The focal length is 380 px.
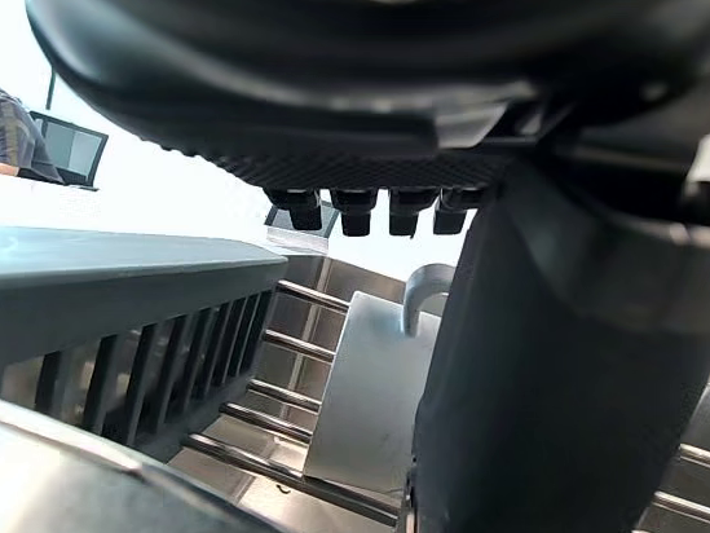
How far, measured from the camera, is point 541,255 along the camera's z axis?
0.167ft

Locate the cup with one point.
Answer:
(370, 402)

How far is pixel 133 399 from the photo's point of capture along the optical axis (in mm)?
119

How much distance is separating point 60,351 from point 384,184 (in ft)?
0.254

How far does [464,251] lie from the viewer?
0.072 m

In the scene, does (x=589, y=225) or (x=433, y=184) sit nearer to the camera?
(x=589, y=225)

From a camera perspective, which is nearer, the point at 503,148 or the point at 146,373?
the point at 503,148

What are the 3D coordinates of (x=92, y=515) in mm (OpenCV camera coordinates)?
(-27, 26, 40)

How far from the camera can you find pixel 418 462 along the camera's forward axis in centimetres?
8.1

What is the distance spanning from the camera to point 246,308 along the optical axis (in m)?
0.188

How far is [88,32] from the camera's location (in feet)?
0.161

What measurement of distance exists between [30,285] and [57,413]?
33 millimetres

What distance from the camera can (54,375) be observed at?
0.085 meters

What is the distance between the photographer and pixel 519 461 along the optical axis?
57 mm

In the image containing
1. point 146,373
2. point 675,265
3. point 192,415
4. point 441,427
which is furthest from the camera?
point 192,415

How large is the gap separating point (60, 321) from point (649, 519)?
0.307 m

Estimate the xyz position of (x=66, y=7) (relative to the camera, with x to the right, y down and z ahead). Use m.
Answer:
(-0.033, -0.029, 0.048)

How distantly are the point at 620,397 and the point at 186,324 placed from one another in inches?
5.02
